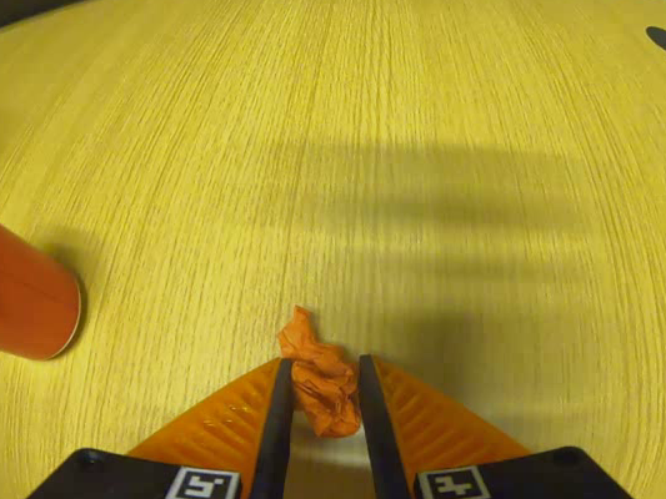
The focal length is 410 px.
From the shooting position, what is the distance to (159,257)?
177 millimetres

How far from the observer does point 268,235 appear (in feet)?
0.587

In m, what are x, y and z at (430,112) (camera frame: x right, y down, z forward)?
(0.055, -0.086, 0.206)

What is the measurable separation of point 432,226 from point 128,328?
14.8 cm

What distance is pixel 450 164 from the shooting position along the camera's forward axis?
18.9 centimetres

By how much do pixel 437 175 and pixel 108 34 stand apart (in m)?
0.355

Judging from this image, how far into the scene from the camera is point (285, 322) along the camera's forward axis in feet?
0.527

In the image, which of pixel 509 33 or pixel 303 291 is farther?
pixel 509 33

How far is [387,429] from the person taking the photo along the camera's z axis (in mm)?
99

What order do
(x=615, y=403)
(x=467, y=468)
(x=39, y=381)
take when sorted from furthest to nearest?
1. (x=39, y=381)
2. (x=615, y=403)
3. (x=467, y=468)

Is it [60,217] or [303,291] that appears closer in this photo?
[303,291]

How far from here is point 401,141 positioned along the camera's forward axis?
0.649 feet

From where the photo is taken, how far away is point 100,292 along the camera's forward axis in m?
0.172

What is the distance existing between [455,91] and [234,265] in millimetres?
169

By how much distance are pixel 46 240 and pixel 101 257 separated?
0.160 feet

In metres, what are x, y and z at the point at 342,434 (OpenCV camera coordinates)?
(0.004, 0.078, 0.133)

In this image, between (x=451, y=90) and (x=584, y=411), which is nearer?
(x=584, y=411)

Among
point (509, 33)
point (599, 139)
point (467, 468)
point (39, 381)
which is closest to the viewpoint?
point (467, 468)

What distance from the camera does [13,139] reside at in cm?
23.4

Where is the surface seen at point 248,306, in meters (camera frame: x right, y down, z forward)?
(-0.036, 0.028, 0.165)

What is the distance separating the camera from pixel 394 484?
7.4 cm

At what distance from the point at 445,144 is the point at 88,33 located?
0.390 metres

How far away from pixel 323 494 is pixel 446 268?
11.7cm
